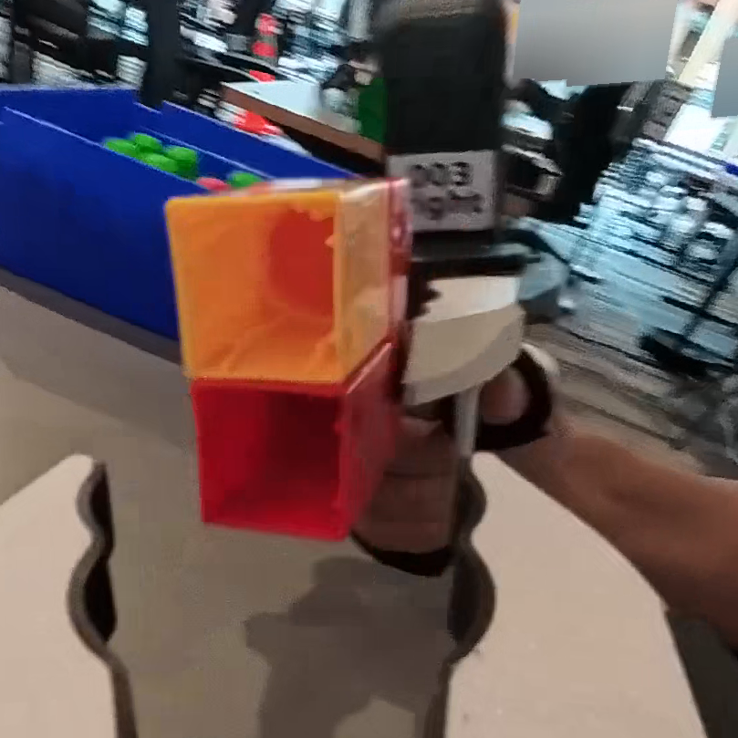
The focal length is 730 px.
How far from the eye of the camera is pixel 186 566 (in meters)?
0.295

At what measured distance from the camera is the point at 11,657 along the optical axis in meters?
0.073

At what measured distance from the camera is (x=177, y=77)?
2.322 m

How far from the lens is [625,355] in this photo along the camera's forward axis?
3756 millimetres

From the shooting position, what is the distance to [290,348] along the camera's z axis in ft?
0.454

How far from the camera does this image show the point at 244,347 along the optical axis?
0.139m

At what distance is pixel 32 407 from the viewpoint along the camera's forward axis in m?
0.362

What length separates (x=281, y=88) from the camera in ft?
6.945
